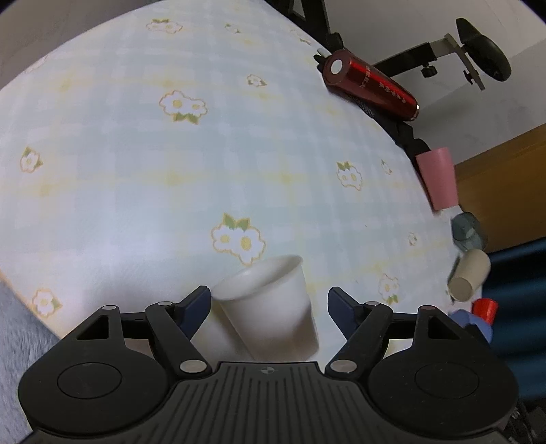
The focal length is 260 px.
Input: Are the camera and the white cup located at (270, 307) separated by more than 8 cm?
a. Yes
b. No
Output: a.
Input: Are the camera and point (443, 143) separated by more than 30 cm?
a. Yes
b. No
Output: a.
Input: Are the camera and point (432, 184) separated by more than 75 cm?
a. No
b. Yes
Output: a.
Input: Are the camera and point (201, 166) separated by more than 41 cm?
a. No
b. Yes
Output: a.
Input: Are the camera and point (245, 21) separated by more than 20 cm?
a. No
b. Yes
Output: b.
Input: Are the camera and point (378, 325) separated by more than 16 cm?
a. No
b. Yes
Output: a.
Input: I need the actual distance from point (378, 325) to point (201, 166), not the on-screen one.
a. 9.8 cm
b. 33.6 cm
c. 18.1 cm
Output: c.
